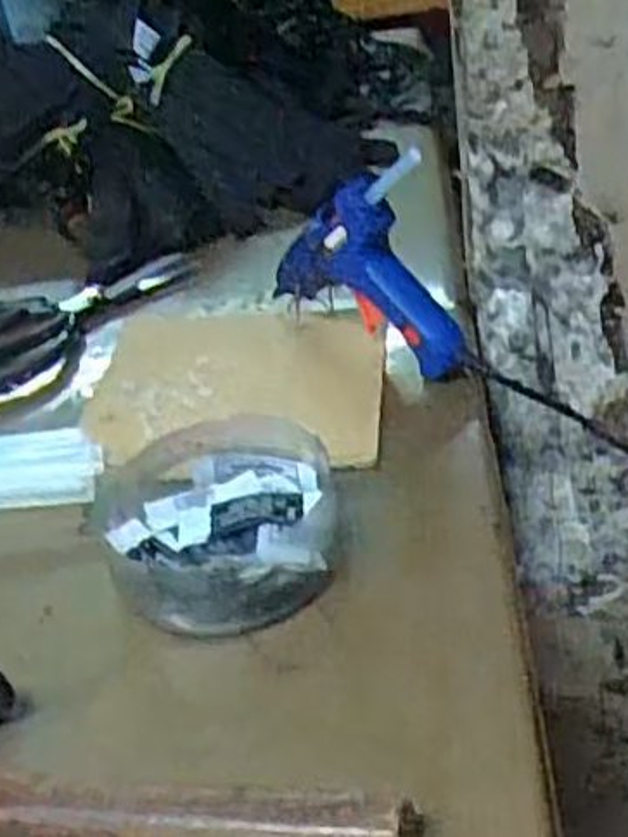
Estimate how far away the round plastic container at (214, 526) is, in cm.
45.2
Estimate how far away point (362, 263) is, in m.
0.56
